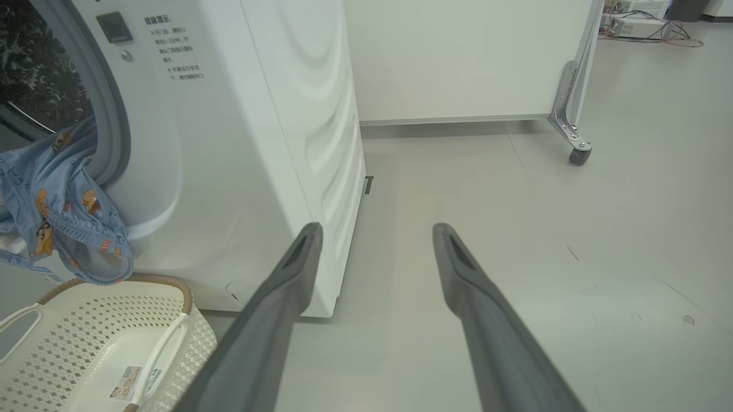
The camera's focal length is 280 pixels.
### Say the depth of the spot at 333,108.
Roughly 473 millimeters.

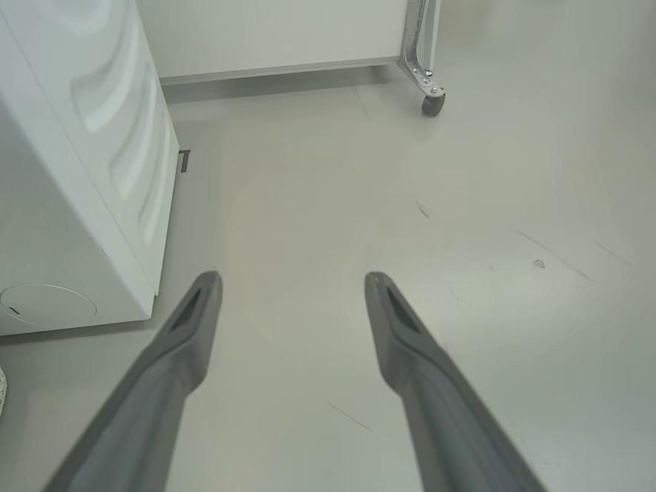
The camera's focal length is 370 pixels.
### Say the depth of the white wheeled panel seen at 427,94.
Roughly 875 millimeters.

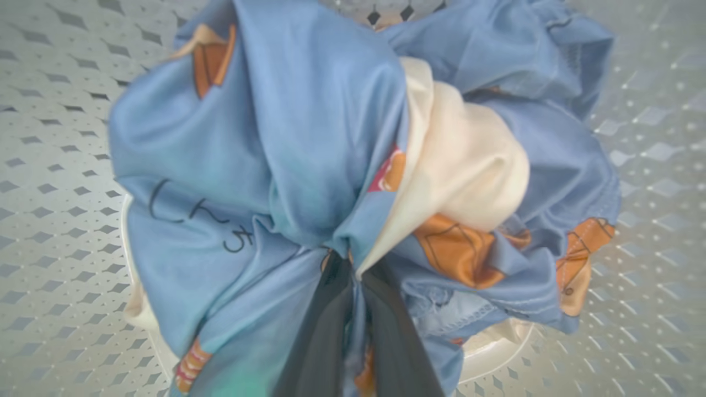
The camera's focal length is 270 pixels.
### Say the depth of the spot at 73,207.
Roughly 123 millimeters.

